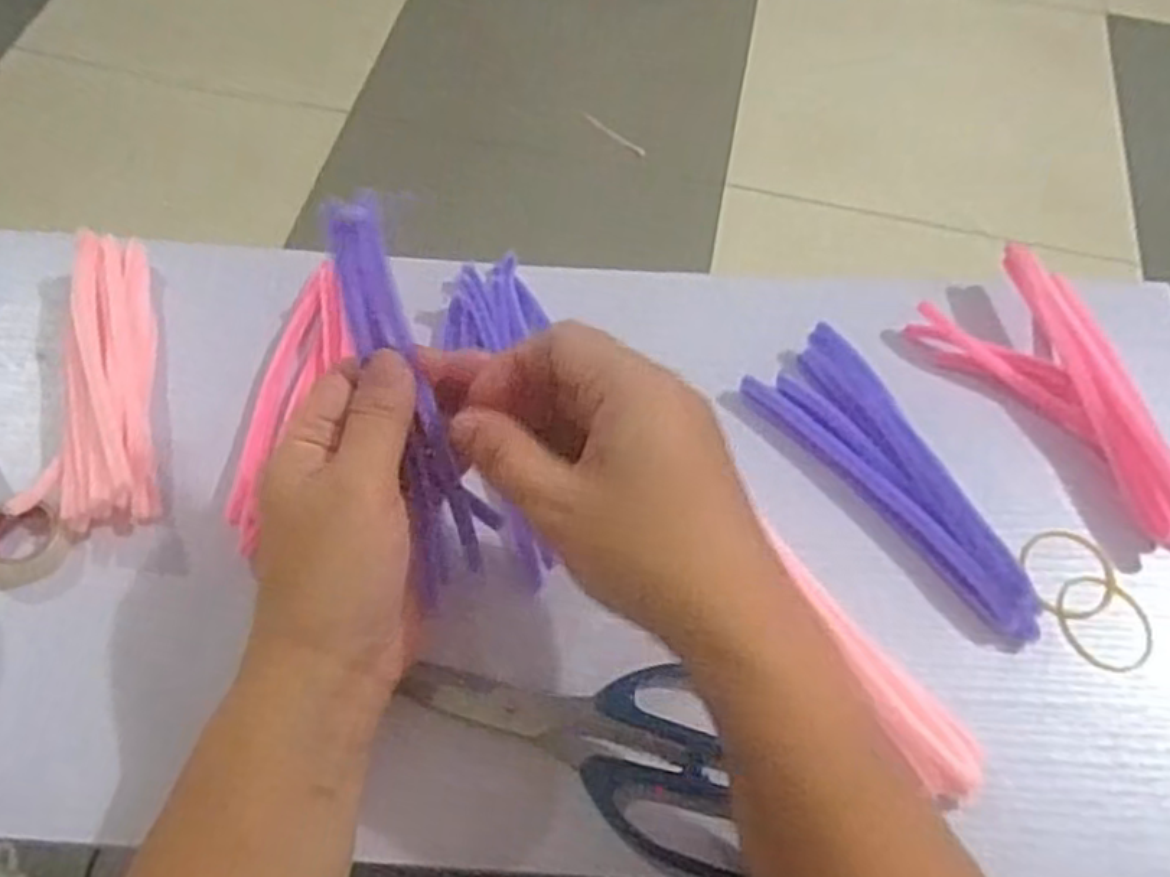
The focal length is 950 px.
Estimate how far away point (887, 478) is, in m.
0.402
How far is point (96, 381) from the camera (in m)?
0.404
